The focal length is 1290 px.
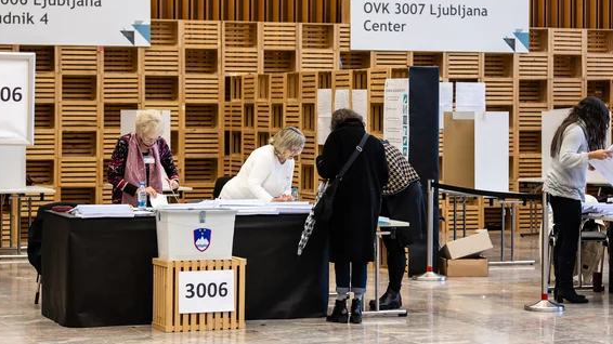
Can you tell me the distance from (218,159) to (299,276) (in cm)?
648

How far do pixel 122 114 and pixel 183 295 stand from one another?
5.67 meters

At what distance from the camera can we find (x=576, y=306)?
28.7 feet

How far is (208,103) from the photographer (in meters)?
14.4

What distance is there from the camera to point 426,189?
10605mm

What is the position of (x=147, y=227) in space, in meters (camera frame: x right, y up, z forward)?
(-0.95, -0.34, 7.76)

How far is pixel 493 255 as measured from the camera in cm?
1250

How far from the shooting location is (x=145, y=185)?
8604 millimetres

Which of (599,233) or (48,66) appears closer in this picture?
(599,233)

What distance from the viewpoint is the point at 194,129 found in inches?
565

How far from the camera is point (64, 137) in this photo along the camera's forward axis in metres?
14.0

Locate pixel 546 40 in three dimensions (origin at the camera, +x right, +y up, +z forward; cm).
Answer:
(295, 162, 1580)

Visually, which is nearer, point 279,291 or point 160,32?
point 279,291

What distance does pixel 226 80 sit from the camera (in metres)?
14.4

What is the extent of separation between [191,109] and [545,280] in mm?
6863

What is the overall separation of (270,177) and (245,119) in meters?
5.34

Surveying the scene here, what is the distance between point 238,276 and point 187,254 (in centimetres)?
36

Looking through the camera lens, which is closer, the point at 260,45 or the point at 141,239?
the point at 141,239

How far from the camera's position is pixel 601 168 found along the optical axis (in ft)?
28.3

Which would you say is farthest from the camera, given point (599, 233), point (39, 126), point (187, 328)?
point (39, 126)

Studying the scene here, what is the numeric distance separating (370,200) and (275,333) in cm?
98

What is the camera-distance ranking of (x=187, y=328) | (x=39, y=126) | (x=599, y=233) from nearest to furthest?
(x=187, y=328) → (x=599, y=233) → (x=39, y=126)

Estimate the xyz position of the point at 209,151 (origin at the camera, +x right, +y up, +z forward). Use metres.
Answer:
(-1.08, 0.22, 14.43)
